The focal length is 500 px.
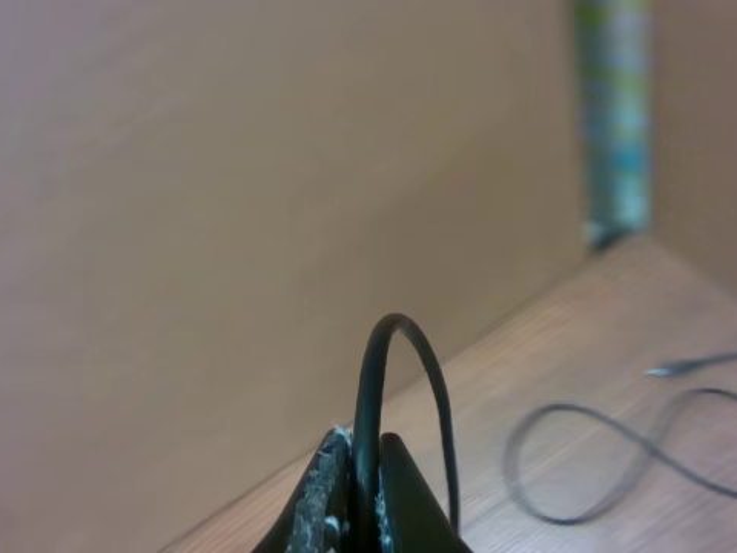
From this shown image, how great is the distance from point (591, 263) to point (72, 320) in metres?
0.56

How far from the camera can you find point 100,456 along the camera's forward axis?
0.48 metres

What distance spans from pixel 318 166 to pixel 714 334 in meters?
0.44

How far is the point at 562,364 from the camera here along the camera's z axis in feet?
1.82

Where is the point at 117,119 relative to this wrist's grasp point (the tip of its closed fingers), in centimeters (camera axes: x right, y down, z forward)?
(-15.9, -13.4, 21.8)

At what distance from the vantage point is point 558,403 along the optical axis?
1.751 feet

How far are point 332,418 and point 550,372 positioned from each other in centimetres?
26.0

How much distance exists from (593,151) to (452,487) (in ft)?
1.25

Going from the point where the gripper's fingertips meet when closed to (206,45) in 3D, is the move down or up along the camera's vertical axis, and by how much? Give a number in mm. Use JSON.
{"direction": "up", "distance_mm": 178}

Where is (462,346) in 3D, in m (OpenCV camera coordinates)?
(0.118, 0.087, 0.621)

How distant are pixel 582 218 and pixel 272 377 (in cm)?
38.9

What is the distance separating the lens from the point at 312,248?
1.440 ft

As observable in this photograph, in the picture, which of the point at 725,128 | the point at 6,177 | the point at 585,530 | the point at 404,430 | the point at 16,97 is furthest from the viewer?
the point at 404,430

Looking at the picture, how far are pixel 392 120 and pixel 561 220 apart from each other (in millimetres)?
263

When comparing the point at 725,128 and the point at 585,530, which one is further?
the point at 585,530

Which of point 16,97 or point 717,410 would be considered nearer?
point 16,97

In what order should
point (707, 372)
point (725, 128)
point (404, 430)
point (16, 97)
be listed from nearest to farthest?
point (16, 97)
point (725, 128)
point (707, 372)
point (404, 430)

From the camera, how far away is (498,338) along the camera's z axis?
23.94 inches

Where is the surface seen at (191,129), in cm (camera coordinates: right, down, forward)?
(-12.0, -9.9, 33.6)

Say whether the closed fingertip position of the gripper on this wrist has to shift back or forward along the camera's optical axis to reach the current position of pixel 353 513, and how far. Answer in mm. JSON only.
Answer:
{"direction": "back", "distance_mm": 26}

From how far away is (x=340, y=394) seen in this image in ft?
1.90

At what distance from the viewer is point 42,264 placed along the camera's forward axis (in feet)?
1.15

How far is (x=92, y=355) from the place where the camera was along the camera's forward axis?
41.3 cm

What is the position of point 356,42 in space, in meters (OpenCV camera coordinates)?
(-0.008, -0.163, 0.344)

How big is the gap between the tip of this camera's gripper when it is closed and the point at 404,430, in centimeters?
51.6

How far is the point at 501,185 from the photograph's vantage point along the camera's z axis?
0.49 meters

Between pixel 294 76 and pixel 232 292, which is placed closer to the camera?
pixel 294 76
